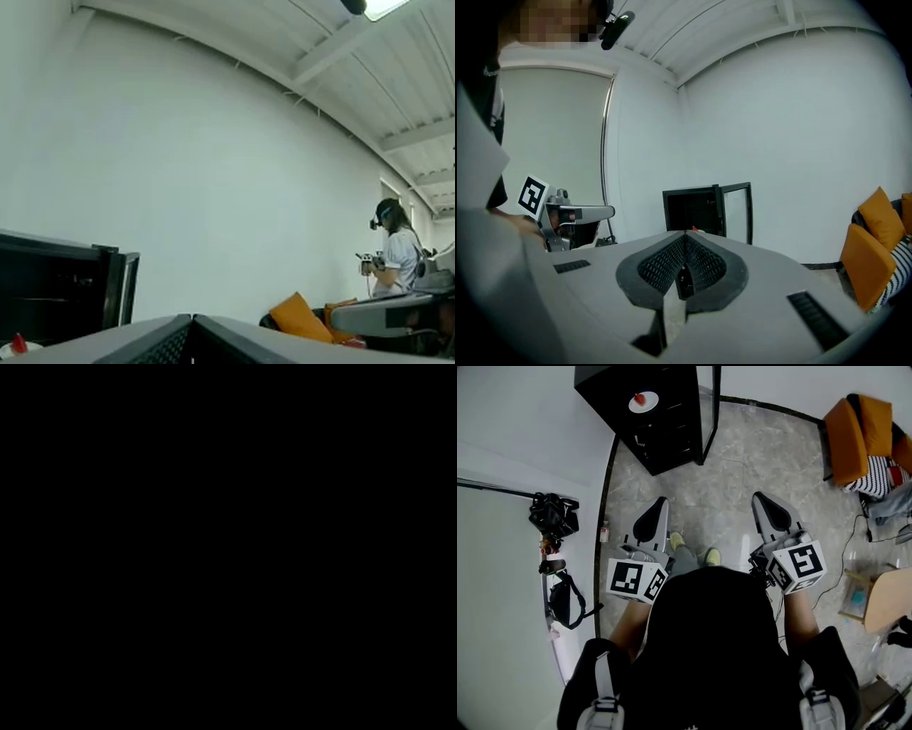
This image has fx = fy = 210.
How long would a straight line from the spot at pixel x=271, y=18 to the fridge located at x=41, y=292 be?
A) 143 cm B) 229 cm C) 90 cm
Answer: B
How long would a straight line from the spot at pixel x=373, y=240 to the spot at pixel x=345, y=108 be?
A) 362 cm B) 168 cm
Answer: B
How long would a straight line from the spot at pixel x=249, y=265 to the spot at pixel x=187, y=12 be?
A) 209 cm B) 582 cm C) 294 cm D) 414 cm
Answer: A
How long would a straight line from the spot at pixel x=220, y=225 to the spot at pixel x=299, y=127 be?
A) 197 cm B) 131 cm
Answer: B
